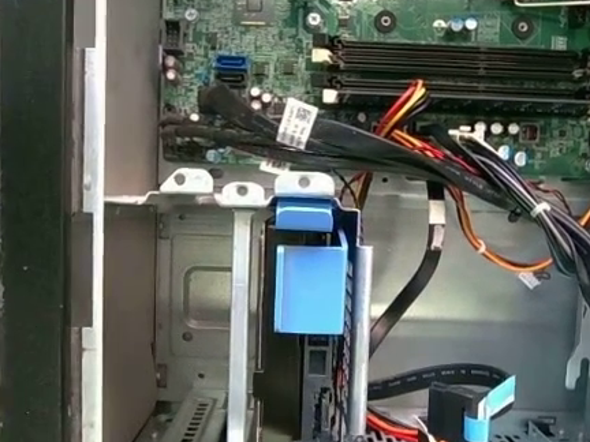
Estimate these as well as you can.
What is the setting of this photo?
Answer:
Inside an open computer case
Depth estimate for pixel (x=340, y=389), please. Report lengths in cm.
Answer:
17.2 cm
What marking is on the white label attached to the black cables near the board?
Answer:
A square black-and-white code with small print
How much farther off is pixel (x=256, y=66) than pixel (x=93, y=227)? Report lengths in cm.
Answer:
14.5 cm
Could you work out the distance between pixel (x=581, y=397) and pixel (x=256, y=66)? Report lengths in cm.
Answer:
27.2 cm
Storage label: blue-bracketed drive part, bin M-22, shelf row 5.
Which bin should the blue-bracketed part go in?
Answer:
It should go in bin M-22.
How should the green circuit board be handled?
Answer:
Hold it by its edges and avoid touching the components, since static can damage them.
